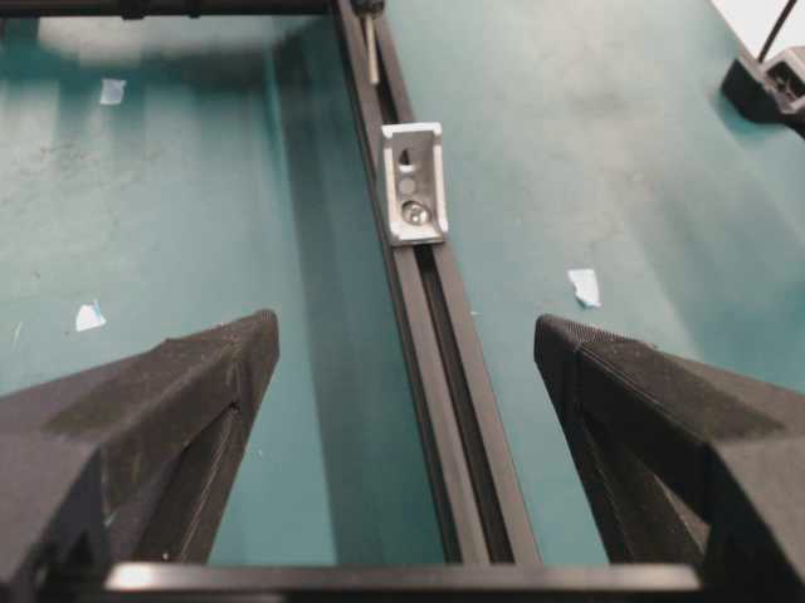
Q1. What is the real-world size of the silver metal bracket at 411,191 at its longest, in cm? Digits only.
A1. 3.7

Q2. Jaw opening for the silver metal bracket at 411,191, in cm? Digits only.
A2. 2.0

